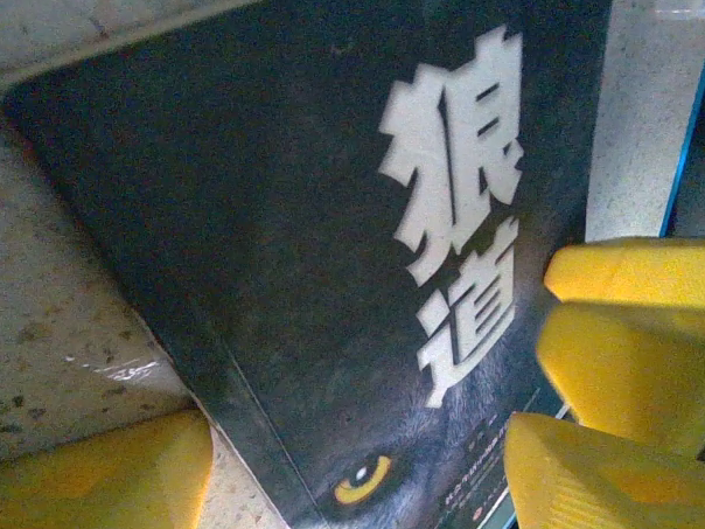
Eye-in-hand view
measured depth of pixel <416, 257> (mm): 100
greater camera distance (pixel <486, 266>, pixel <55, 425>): pixel <486, 266>
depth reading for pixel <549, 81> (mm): 114
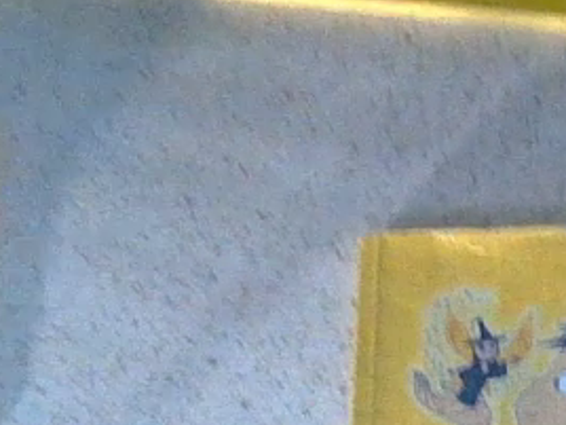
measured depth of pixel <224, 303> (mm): 363
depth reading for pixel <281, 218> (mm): 358
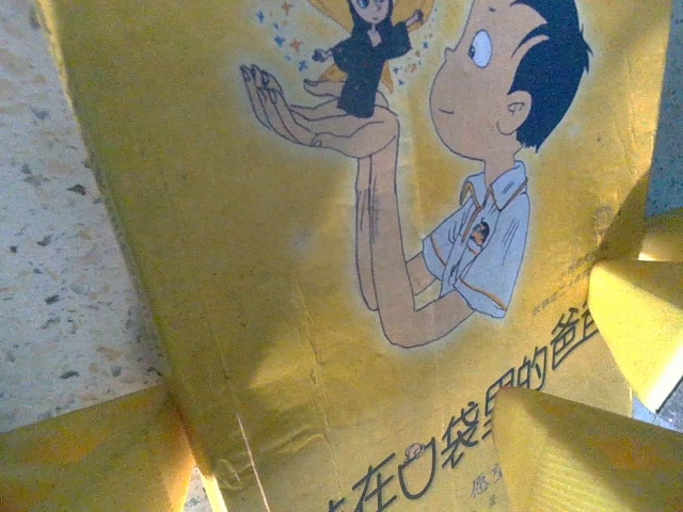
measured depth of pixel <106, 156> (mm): 63
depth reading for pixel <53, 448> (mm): 67
